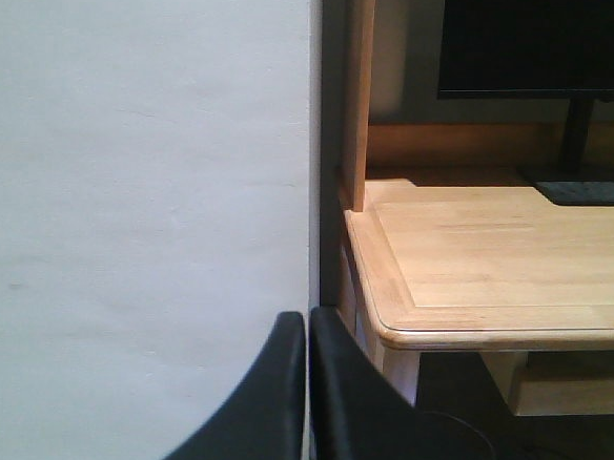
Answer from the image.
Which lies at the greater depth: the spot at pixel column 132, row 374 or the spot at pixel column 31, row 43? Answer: The spot at pixel column 132, row 374
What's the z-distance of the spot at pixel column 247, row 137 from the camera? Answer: Approximately 71.6 centimeters
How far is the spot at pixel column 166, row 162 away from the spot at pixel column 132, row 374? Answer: Approximately 38.2 centimeters
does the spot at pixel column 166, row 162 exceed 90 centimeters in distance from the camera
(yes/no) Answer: No
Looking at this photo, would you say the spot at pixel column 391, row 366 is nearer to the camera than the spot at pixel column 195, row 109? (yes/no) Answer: Yes
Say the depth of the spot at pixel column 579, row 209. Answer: Approximately 78.1 centimeters
